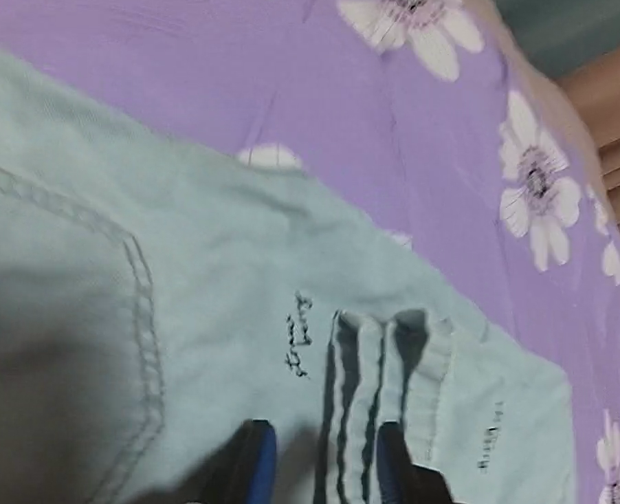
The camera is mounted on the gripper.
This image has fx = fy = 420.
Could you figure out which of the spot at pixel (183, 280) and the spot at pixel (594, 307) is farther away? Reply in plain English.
The spot at pixel (594, 307) is farther.
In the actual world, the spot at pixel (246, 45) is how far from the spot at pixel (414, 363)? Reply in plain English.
approx 7.8 inches
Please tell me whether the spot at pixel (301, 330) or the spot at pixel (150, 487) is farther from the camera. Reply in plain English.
I'd go with the spot at pixel (301, 330).
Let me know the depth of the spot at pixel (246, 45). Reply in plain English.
The spot at pixel (246, 45) sits about 9.0 inches away.
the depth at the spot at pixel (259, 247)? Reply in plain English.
Somewhere near 5.9 inches.
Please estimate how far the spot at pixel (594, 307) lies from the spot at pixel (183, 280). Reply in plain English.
I get 24.1 inches.
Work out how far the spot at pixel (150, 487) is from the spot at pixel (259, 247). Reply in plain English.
Straight line: 3.4 inches.
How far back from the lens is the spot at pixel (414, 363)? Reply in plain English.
About 6.0 inches.
